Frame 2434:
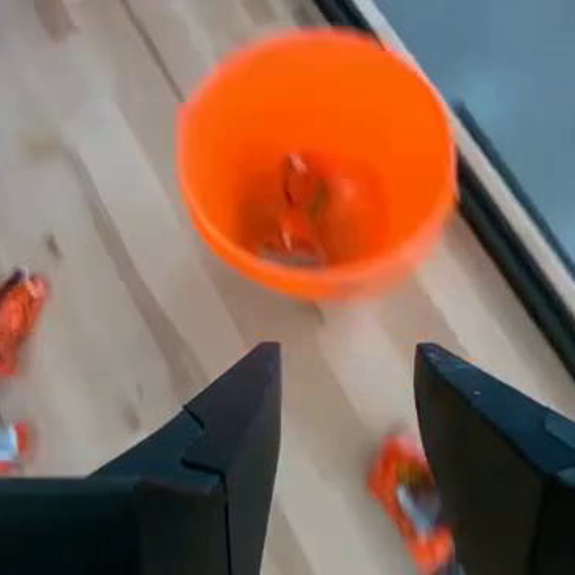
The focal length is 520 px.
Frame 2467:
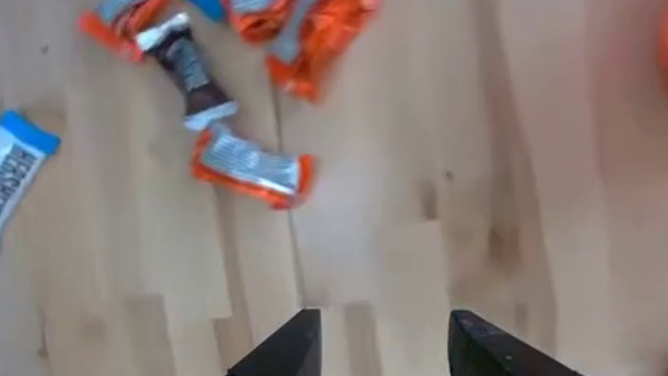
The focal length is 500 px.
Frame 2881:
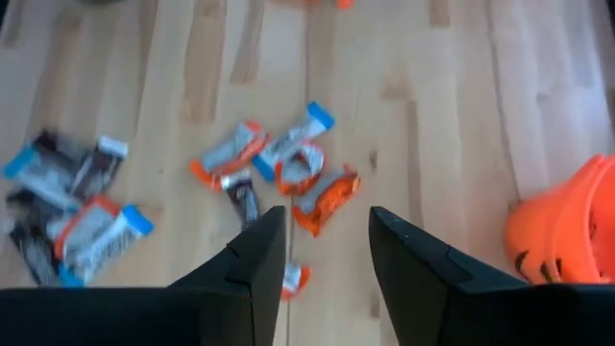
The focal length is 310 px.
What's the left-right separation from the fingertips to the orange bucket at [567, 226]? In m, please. Right 0.168 m.
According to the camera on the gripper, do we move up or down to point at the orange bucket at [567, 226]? Down.
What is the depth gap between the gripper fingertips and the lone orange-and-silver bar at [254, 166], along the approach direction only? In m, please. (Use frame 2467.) 0.173 m.
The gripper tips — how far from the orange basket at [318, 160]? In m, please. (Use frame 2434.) 0.295 m.
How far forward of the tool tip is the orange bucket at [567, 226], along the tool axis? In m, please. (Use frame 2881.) 0.089 m.
